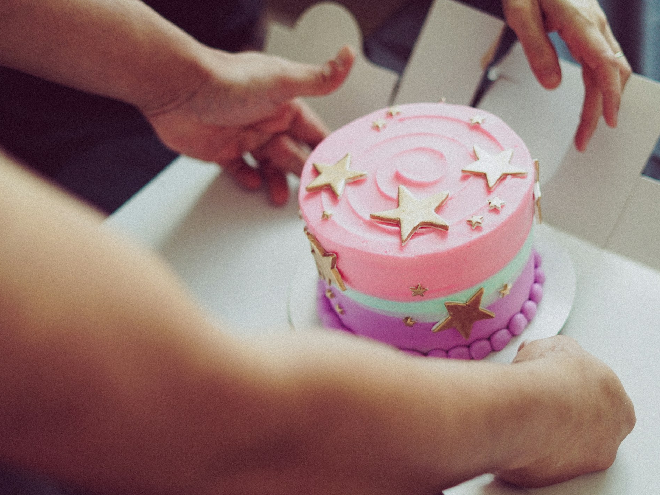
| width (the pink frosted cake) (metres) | 0.148 |
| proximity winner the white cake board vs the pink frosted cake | pink frosted cake |
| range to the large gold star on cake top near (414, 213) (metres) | 0.458 |
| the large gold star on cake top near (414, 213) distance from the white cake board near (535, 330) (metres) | 0.138 |
